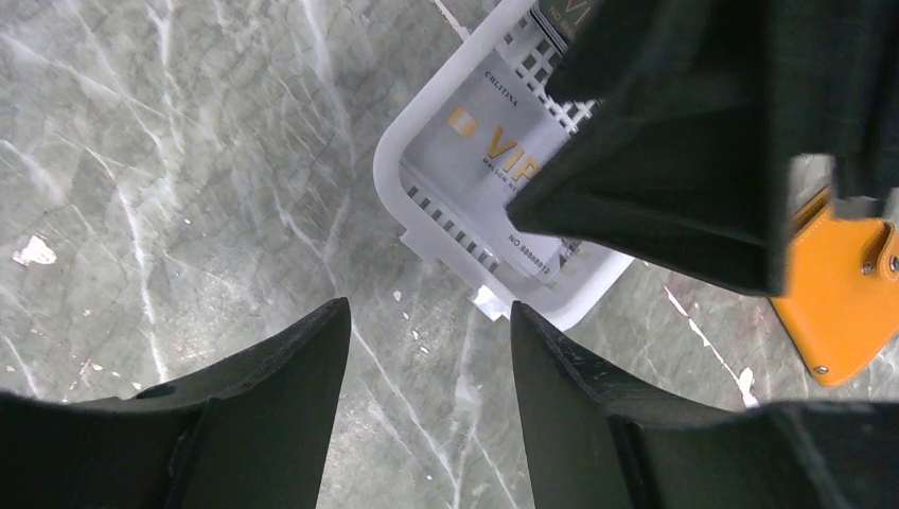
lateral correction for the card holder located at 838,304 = right
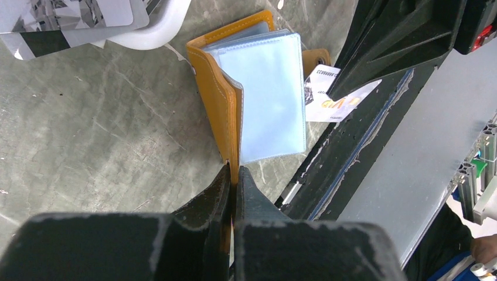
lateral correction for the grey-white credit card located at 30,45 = left
